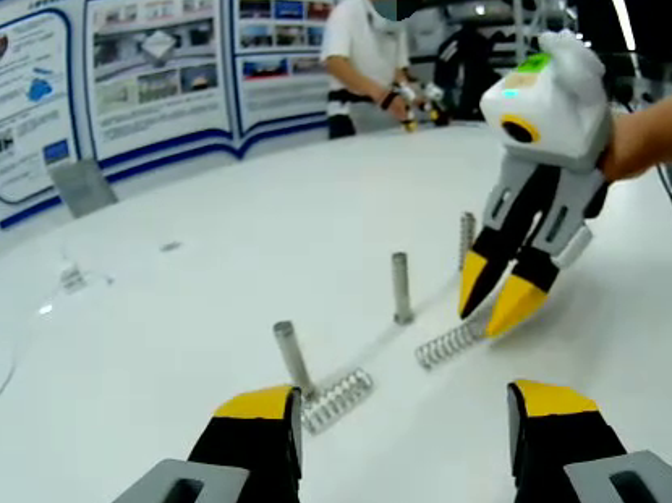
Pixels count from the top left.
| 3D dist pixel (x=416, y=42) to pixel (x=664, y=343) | 307.4 centimeters. |
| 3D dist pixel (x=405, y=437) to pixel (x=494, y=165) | 68.0 centimeters. |
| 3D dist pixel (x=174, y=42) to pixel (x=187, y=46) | 9.6 centimeters. |
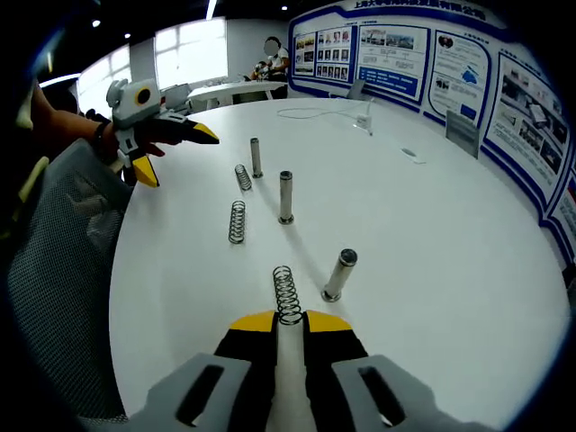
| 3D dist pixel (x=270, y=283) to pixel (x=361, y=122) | 50.8 centimeters. |
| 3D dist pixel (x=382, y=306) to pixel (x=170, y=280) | 19.7 centimeters. |
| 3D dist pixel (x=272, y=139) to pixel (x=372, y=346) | 39.3 centimeters. |
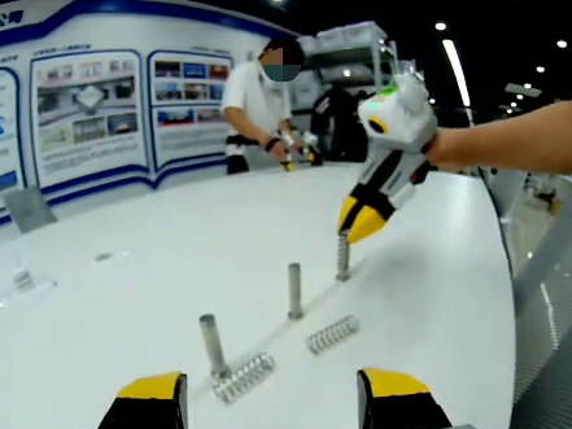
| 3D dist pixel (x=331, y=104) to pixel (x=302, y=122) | 44.1 centimeters. |
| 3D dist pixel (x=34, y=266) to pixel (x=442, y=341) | 70.1 centimeters. |
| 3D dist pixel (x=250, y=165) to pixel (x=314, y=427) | 152.7 centimeters. |
